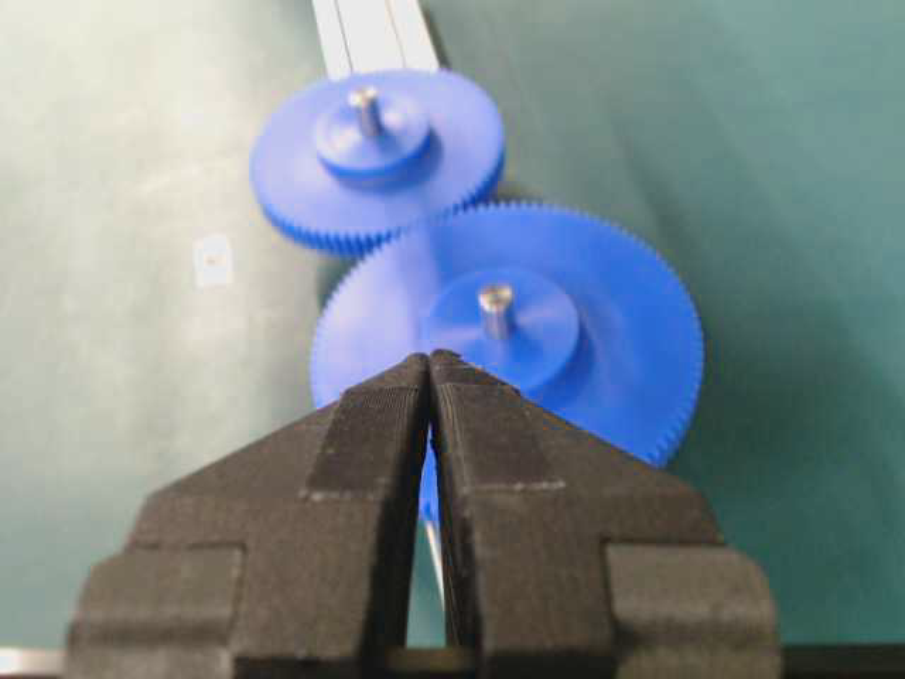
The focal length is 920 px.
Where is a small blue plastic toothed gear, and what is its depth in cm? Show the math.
Pixel: (365, 156)
Edges: (260, 204), (491, 100)
Apparent size = √((491 − 260)² + (204 − 100)²) = 253 px
Actual size ≈ 12.1 cm
Distance from the camera = focal length × actual size / apparent size = 920 × 12.1 / 253 = 44.0 cm
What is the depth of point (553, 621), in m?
0.071
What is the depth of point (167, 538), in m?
0.079
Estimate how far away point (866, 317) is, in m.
0.399
